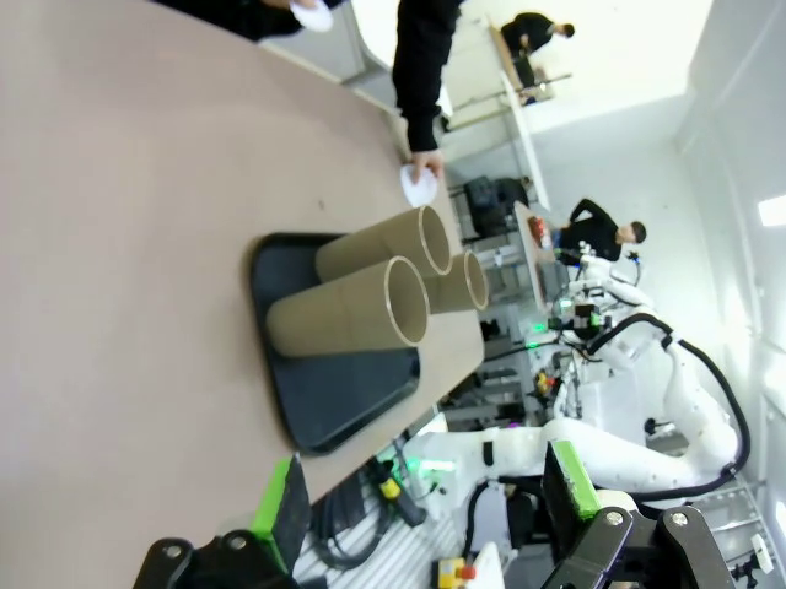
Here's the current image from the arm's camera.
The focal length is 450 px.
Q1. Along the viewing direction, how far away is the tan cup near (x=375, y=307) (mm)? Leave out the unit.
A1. 387

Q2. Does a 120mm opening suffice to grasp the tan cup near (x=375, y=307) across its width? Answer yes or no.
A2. yes

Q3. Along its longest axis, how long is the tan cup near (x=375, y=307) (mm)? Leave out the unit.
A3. 167

